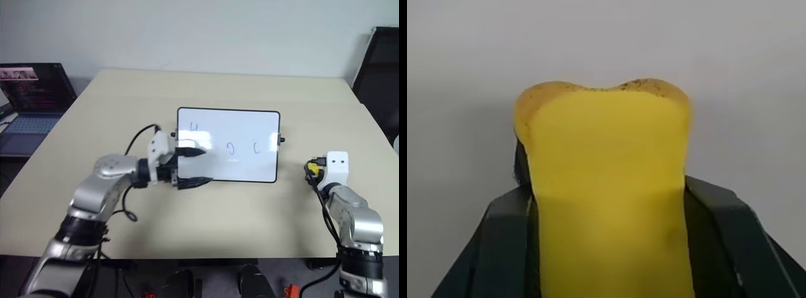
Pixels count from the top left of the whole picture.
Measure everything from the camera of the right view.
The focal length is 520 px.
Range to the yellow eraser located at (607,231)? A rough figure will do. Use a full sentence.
The yellow eraser located at (607,231) has a depth from the camera of 9 centimetres.

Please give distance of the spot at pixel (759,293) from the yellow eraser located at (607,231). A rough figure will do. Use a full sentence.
The estimated distance from the yellow eraser located at (607,231) to the spot at pixel (759,293) is 3 centimetres.

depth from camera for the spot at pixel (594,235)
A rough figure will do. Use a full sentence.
The camera sees the spot at pixel (594,235) at a depth of 9 centimetres.

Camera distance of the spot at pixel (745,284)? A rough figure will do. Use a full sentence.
The camera's distance to the spot at pixel (745,284) comes out to 7 centimetres.

